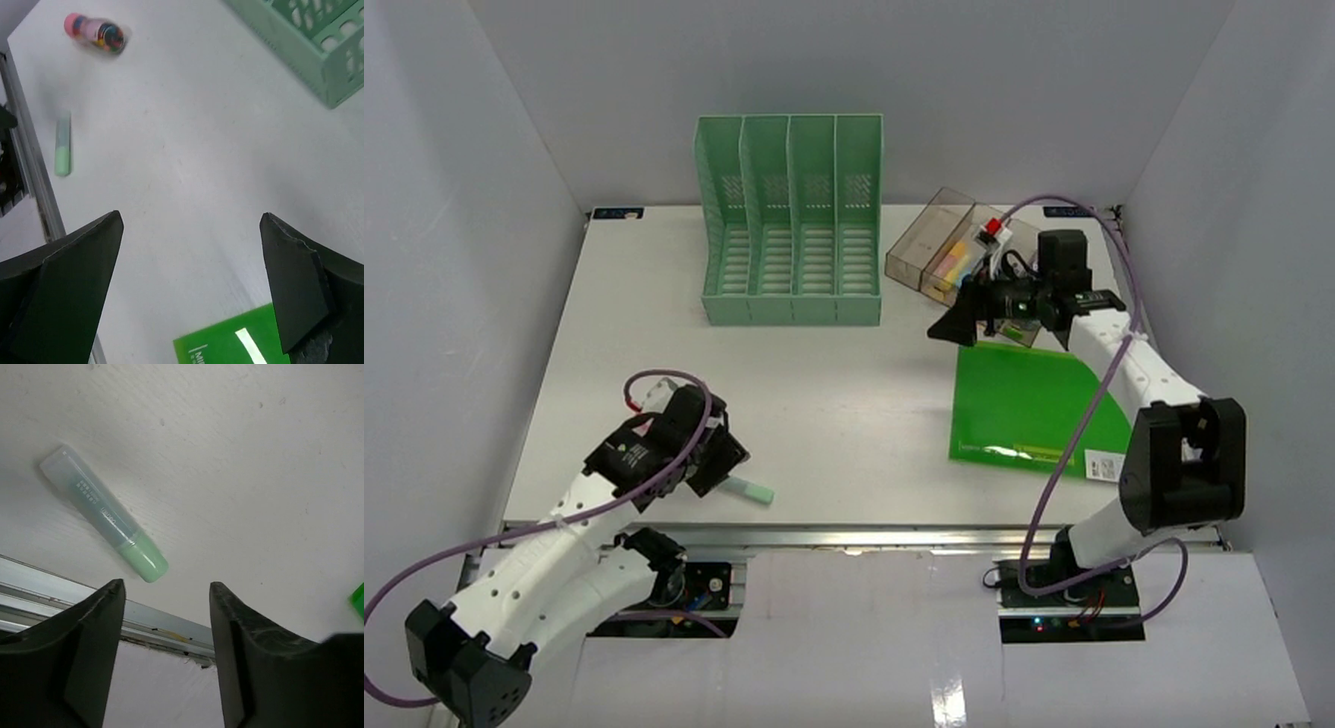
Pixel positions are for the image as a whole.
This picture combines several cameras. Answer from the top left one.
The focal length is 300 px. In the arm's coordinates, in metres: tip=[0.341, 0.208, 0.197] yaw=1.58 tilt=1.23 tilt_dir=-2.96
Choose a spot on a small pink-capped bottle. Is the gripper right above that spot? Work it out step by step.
Small pink-capped bottle: pixel (97, 32)
Spot straight below the gripper: (271, 250)
Offset right in the image ≈ -0.233 m
Offset up in the image ≈ 0.326 m
Image right, in the arm's axes = (cos(yaw), sin(yaw)) = (cos(1.58), sin(1.58)) = (-0.009, 1.000)
Image up, in the arm's axes = (-sin(yaw), cos(yaw)) = (-1.000, -0.009)
Move = offset right * image right + offset up * image up = -0.233 * (-0.009, 1.000) + 0.326 * (-1.000, -0.009) = (-0.324, -0.236) m
Target = tip + move = (0.341, 0.208) + (-0.324, -0.236) = (0.017, -0.028) m
Distance to move = sqrt((-0.324)^2 + (-0.236)^2) = 0.401 m
Lined up (within 0.02 m)? 0.401 >= 0.02, so no
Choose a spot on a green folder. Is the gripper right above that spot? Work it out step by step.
Green folder: pixel (264, 341)
Spot straight below the gripper: (271, 250)
Offset right in the image ≈ -0.011 m
Offset up in the image ≈ -0.086 m
Image right, in the arm's axes = (cos(yaw), sin(yaw)) = (cos(1.58), sin(1.58)) = (-0.009, 1.000)
Image up, in the arm's axes = (-sin(yaw), cos(yaw)) = (-1.000, -0.009)
Move = offset right * image right + offset up * image up = -0.011 * (-0.009, 1.000) + (-0.086) * (-1.000, -0.009) = (0.086, -0.010) m
Target = tip + move = (0.341, 0.208) + (0.086, -0.010) = (0.427, 0.198) m
Distance to move = sqrt(0.086^2 + (-0.010)^2) = 0.087 m
Lined up (within 0.02 m)? 0.087 >= 0.02, so no
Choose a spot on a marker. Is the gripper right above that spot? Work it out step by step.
Marker: pixel (63, 144)
Spot straight below the gripper: (271, 250)
Offset right in the image ≈ -0.317 m
Offset up in the image ≈ 0.172 m
Image right, in the arm's axes = (cos(yaw), sin(yaw)) = (cos(1.58), sin(1.58)) = (-0.009, 1.000)
Image up, in the arm's axes = (-sin(yaw), cos(yaw)) = (-1.000, -0.009)
Move = offset right * image right + offset up * image up = -0.317 * (-0.009, 1.000) + 0.172 * (-1.000, -0.009) = (-0.169, -0.319) m
Target = tip + move = (0.341, 0.208) + (-0.169, -0.319) = (0.172, -0.111) m
Distance to move = sqrt((-0.169)^2 + (-0.319)^2) = 0.361 m
Lined up (within 0.02 m)? 0.361 >= 0.02, so no
